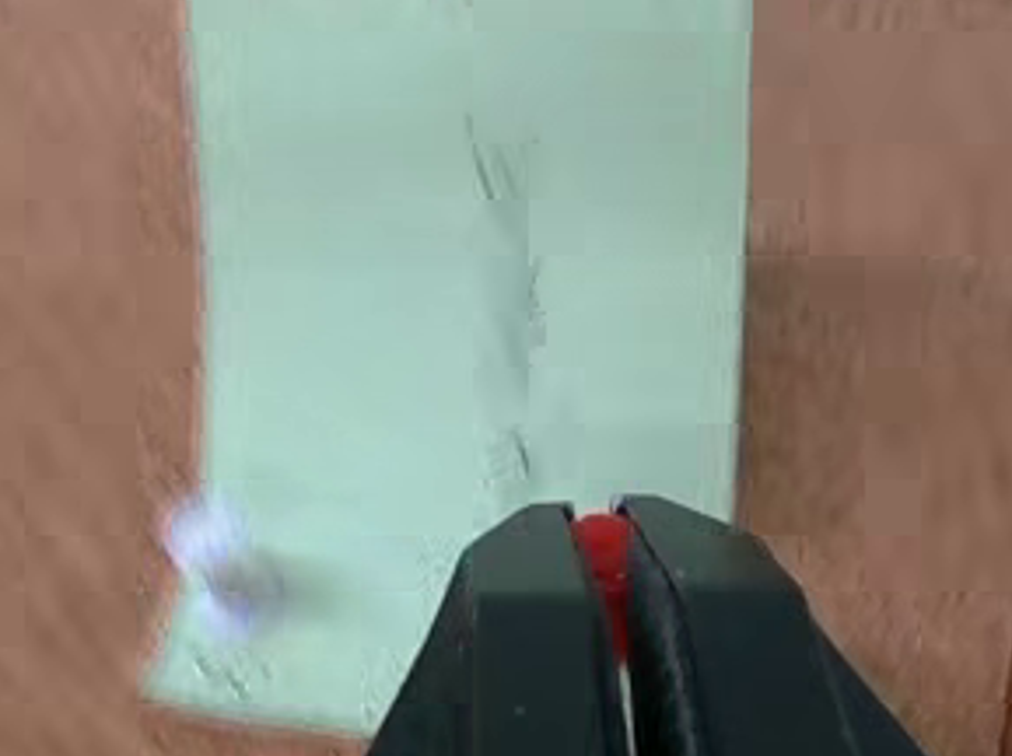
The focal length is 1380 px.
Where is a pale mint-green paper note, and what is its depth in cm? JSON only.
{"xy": [467, 110], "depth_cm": 12.3}
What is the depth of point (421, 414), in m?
0.131
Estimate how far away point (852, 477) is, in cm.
13.5
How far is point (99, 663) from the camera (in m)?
0.126
